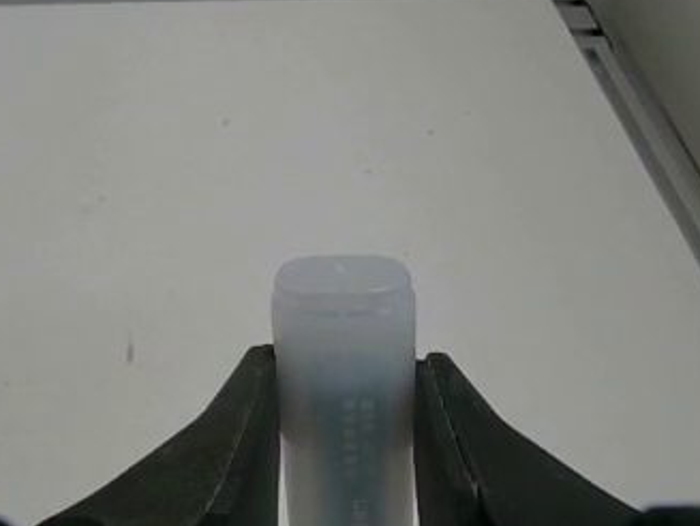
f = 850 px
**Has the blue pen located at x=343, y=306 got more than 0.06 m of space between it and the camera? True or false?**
True

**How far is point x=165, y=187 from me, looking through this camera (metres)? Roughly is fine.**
Approx. 0.38 m

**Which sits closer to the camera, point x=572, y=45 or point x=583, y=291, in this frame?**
Point x=583, y=291

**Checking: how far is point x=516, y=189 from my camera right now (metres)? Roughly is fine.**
Approx. 0.42 m

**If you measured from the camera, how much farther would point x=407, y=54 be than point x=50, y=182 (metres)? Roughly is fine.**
Approx. 0.09 m

